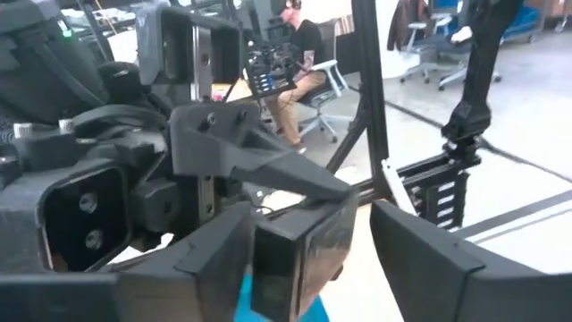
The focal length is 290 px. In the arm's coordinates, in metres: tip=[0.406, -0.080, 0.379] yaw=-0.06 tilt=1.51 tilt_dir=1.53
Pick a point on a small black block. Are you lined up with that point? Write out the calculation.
Small black block: pixel (299, 255)
Spot straight below the gripper: (317, 223)
Offset right in the picture ≈ -0.007 m
Offset up in the picture ≈ -0.012 m
Picture right, in the arm's axes = (cos(yaw), sin(yaw)) = (cos(-0.06), sin(-0.06)) = (0.998, -0.060)
Picture up, in the arm's axes = (-sin(yaw), cos(yaw)) = (0.060, 0.998)
Move = offset right × picture right + offset up × picture up = -0.007 × (0.998, -0.060) + (-0.012) × (0.060, 0.998) = (-0.008, -0.012) m
Goal = tip + move = (0.406, -0.080) + (-0.008, -0.012) = (0.398, -0.092) m
Length of the move = √((-0.008)² + (-0.012)²) = 0.014 m
Lined up (within 0.02 m)? 0.014 < 0.02, so yes
